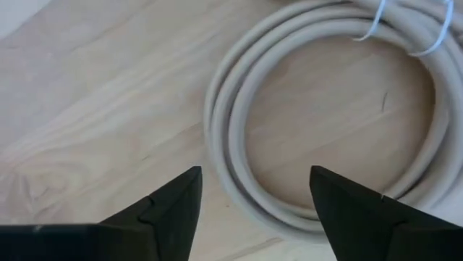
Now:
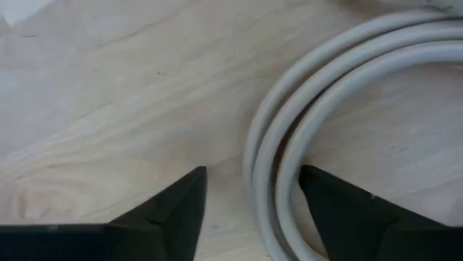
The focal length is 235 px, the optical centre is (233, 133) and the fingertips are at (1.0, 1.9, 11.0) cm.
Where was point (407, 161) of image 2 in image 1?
[330, 112]
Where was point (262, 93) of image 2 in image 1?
[209, 73]
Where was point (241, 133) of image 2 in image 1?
[192, 107]
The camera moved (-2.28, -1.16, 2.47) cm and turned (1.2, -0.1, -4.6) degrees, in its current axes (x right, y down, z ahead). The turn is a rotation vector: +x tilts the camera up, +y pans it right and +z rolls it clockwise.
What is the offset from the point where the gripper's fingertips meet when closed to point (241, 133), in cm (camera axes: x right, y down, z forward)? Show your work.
Same point in image 1: (192, 107)
Lens distortion: small
Without the rotation = (192, 107) rotated by (-1.2, 0.1, 4.6) degrees = (195, 109)
Parallax in x = 195 - 241 = -46 px
Pixels from centre = 195 - 233 = -38 px
Depth = (focal length * move right - pixels from centre * move ahead) / parallax = (235 * (-2.28) - (-38) * 2.47) / (-46) = (-535.8 - (-93.86)) / (-46) = -441.94 / (-46) = 9.6 cm
Right of the camera = (x - centre x) * depth / focal length = (241 - 233) * 9.6 / 235 = 0.3 cm
Down from the camera = (y - centre y) * depth / focal length = (133 - 133) * 9.6 / 235 = 0.0 cm
Offset = (right, down, depth) - fingertips = (0.3, 0.0, 9.6) - (1.0, 1.9, 11.0) = (-0.7, -1.9, -1.4) cm
Between the fingers? no
